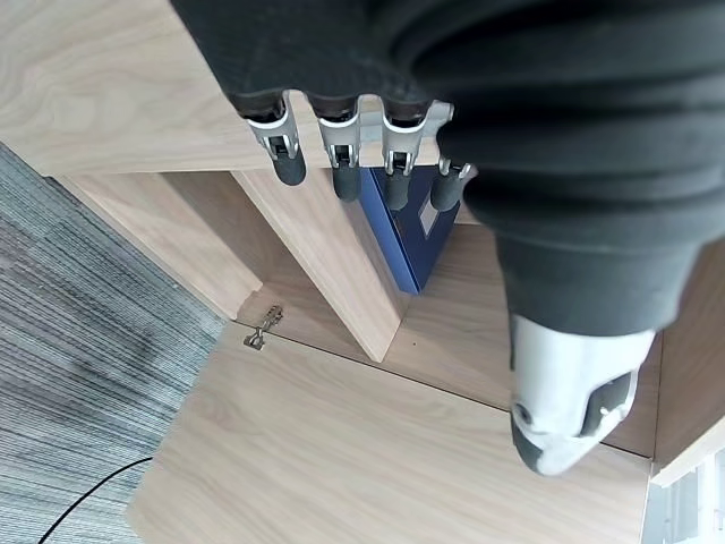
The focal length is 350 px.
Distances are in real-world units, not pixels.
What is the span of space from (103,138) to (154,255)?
0.322 meters

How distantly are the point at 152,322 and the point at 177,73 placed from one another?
592mm

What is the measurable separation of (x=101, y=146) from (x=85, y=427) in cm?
54.2

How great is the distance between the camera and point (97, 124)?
357 millimetres

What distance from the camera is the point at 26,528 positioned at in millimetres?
604

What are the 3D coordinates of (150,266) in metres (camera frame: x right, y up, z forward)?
(-0.438, 0.052, 0.707)

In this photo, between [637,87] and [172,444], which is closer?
[637,87]

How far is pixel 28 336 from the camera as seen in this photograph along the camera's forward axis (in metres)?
0.570

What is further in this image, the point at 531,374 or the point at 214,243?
the point at 214,243

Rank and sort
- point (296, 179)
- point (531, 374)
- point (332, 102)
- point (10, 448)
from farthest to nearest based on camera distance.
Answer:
point (10, 448) → point (296, 179) → point (332, 102) → point (531, 374)

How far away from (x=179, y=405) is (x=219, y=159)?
67.1 cm

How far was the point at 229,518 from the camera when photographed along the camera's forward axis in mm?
615

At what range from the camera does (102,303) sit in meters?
0.650

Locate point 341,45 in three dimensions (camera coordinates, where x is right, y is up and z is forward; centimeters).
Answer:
(-0.6, 4.5, 6.4)

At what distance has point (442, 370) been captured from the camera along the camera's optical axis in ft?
1.898

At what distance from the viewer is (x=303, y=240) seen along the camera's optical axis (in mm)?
420

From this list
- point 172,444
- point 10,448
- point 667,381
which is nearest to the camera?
point 667,381

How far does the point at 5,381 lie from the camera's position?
0.553 meters

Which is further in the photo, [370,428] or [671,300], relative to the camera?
[370,428]

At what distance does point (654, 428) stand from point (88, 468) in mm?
925

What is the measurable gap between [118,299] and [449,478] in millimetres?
656

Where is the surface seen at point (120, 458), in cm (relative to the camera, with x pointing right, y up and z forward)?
(-50.5, -33.1, 71.9)

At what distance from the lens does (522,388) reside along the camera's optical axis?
8.5 centimetres
